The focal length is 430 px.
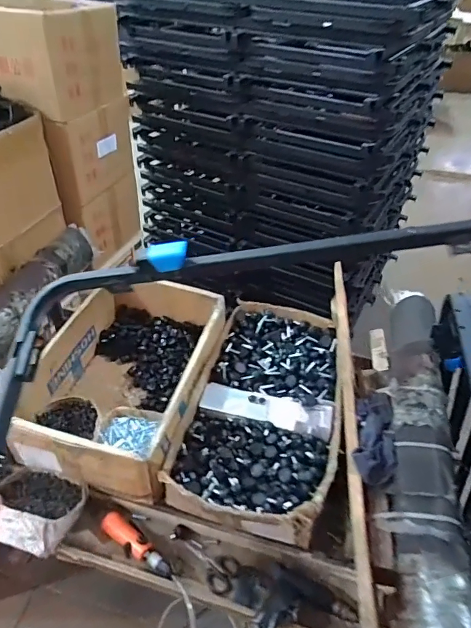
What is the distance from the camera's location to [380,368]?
42.52 inches

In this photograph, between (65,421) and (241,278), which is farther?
(241,278)

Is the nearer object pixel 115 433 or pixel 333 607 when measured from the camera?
pixel 333 607

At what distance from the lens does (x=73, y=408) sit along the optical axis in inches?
39.71

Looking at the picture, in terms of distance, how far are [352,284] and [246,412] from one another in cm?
93.9

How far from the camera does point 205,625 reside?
1.238 m

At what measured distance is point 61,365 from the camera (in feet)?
3.523

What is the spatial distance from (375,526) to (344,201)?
1128mm

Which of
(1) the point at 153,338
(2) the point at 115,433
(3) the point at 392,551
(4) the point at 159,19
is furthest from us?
(4) the point at 159,19

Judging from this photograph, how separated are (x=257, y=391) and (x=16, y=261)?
0.769 meters

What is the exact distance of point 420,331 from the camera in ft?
3.984

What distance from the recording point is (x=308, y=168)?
5.211 feet

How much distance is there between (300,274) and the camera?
1839mm

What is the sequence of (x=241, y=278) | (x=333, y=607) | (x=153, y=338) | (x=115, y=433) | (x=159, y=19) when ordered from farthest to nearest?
(x=241, y=278)
(x=159, y=19)
(x=153, y=338)
(x=115, y=433)
(x=333, y=607)

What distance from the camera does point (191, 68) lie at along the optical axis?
1.659 metres

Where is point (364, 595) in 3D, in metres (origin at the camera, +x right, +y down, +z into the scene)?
(0.194, 0.422, 0.650)

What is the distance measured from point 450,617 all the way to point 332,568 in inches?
11.11

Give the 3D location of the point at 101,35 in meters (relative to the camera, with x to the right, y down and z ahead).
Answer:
(-0.390, -0.810, 1.258)

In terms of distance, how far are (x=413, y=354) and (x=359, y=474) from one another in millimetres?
360

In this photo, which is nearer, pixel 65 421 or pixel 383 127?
pixel 65 421

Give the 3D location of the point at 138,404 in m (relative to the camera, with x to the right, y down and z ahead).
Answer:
(-0.248, 0.232, 1.109)

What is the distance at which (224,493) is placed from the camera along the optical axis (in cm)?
87.0

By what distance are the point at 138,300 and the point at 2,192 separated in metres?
0.438
